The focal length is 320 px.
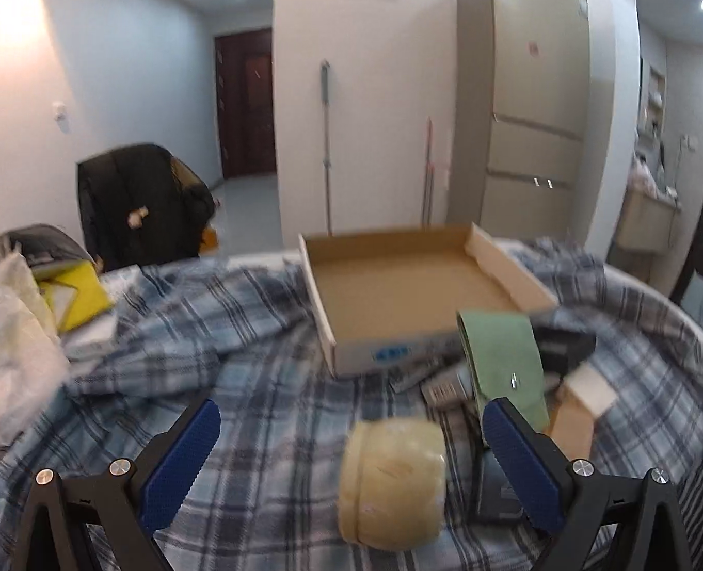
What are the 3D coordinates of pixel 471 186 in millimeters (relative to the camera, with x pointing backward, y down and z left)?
(-1372, -473, -562)

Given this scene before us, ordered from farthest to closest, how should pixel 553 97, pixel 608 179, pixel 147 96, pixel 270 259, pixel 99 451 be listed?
pixel 147 96, pixel 608 179, pixel 553 97, pixel 270 259, pixel 99 451

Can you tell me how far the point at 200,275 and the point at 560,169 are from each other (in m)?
1.485

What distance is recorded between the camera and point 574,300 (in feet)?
1.130

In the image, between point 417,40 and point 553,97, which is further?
point 417,40

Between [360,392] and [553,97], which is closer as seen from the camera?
[360,392]

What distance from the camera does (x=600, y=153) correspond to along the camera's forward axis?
118.1cm

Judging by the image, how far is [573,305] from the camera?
0.347m

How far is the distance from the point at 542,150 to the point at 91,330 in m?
1.546

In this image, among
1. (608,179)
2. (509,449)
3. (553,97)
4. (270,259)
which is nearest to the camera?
(509,449)

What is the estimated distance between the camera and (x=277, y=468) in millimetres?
174

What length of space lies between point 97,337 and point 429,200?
1479 millimetres

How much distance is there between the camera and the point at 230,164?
3.921 meters

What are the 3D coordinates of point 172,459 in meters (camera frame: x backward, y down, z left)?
(-0.066, 0.046, 0.049)

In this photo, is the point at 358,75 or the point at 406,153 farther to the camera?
the point at 406,153

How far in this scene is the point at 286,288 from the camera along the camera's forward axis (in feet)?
1.094

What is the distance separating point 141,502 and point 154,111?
10.166ft

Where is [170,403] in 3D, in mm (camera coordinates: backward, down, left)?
(-217, 94, 149)

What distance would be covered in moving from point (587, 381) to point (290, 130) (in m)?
1.637

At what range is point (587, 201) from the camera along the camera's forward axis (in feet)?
4.463

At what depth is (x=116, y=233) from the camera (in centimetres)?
110.7

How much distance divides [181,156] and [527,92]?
308.5cm

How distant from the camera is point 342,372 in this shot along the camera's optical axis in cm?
24.2
